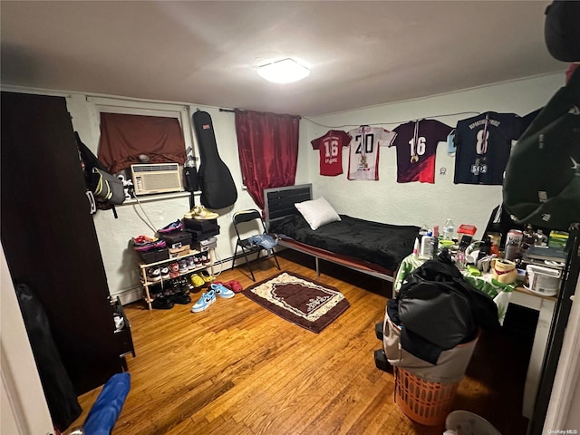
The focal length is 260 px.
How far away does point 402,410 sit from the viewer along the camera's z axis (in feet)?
5.06

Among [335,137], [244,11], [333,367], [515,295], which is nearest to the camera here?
[244,11]

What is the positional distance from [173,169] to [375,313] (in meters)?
2.64

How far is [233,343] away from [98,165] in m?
2.06

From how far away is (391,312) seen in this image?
1.54 metres

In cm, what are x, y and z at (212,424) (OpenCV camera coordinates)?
(-45, 120, 151)

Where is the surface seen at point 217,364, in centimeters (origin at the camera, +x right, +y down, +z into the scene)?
(-55, 110, 197)

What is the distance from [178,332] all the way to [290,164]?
108 inches

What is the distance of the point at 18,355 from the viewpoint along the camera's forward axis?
1.65ft

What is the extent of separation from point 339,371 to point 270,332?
2.28 feet

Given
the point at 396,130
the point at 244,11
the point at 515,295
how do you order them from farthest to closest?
1. the point at 396,130
2. the point at 515,295
3. the point at 244,11

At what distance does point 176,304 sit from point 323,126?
3.20 meters

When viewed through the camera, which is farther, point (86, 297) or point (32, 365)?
point (86, 297)

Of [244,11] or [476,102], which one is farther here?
[476,102]

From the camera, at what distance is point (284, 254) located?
13.6ft

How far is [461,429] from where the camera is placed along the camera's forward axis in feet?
4.30

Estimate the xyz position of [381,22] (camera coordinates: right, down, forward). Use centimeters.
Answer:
(46, -97, 131)

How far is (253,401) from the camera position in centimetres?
165

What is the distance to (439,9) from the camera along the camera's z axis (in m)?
1.21

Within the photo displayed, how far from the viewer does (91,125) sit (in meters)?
2.48

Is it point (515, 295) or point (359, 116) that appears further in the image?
point (359, 116)

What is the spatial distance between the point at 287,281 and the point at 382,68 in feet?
7.78

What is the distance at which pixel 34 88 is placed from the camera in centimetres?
214
